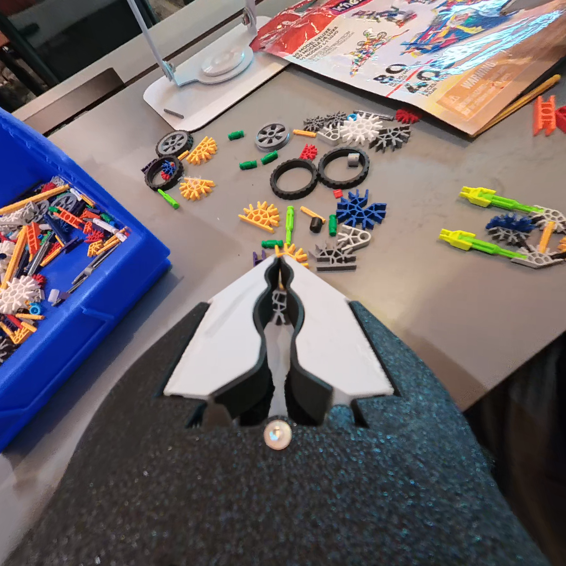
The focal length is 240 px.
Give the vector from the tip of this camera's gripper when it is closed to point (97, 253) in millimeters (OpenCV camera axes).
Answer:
(-181, -13, 80)

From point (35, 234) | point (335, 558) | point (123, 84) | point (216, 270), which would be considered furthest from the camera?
point (123, 84)

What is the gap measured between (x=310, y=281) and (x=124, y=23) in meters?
1.506

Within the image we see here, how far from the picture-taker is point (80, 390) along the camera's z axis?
183 millimetres

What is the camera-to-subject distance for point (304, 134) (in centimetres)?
24.0

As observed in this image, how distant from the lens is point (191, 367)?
0.070 m

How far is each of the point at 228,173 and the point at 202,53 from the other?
0.891 ft

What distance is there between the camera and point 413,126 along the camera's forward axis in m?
0.215

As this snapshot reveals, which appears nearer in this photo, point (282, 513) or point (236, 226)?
point (282, 513)

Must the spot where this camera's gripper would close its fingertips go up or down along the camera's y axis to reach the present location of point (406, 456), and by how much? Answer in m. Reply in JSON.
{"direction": "down", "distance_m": 0.050}

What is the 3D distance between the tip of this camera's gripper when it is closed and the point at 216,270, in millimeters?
74

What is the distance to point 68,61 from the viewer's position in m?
0.977

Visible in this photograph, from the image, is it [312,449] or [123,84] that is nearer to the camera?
[312,449]

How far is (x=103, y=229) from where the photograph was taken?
0.241 meters

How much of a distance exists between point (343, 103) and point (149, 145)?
9.37 inches

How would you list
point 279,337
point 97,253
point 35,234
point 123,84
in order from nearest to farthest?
point 279,337, point 97,253, point 35,234, point 123,84

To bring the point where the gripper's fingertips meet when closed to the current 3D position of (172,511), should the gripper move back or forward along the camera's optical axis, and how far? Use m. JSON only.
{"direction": "back", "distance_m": 0.111}

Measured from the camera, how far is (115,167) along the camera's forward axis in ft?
0.976

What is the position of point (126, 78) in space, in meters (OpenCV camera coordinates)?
(-0.262, -0.344, 0.399)

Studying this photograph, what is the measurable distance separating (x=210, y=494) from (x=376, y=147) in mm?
249

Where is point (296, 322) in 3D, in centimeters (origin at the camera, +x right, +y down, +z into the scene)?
(0.6, 1.7, 10.1)

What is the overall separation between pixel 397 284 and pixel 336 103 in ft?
0.696

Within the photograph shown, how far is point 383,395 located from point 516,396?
235mm

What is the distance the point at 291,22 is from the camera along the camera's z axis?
0.327 m

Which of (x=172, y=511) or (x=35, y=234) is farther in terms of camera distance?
(x=35, y=234)

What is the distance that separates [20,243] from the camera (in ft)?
0.835

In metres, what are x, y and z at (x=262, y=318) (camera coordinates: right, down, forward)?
(-0.009, 0.015, 0.101)
